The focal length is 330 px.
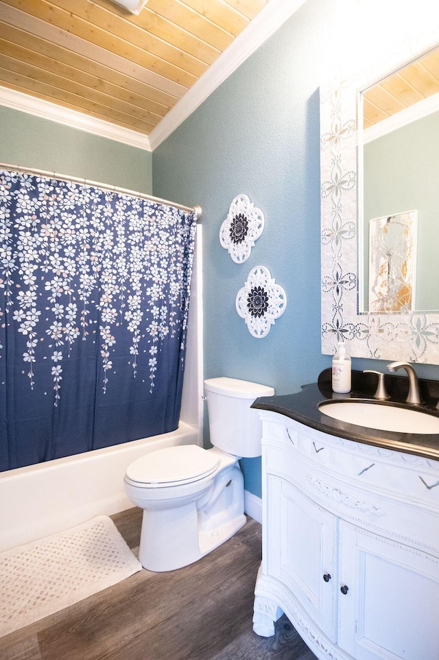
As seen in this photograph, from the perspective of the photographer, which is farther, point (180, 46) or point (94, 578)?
point (180, 46)

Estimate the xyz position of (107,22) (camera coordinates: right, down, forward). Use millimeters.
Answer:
(-559, -1531, 1659)

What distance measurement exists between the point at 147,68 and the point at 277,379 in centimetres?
196

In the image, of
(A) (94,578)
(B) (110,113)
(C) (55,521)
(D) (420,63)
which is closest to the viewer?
(D) (420,63)

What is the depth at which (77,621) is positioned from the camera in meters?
1.25

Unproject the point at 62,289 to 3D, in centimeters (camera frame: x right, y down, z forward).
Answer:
(-86, -22, 182)

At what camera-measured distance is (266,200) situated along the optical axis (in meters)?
1.71

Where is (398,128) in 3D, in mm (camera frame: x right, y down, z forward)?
(633, -710, 1174)

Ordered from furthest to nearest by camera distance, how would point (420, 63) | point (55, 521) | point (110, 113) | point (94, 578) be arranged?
1. point (110, 113)
2. point (55, 521)
3. point (94, 578)
4. point (420, 63)

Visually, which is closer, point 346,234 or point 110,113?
point 346,234

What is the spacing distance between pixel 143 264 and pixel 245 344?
811 millimetres

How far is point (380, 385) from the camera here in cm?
117

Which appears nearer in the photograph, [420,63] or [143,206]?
[420,63]

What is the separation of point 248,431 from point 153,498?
0.54 m

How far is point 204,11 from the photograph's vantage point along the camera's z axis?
5.24 feet

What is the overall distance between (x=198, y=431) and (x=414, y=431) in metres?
1.52

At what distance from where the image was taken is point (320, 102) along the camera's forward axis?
1408mm

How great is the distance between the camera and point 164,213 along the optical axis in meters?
2.12

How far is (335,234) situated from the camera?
1372 mm

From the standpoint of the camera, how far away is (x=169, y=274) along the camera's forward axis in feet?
7.15

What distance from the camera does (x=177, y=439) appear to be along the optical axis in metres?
2.21

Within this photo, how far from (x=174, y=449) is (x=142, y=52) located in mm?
2177

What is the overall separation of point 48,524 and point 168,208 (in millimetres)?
1928
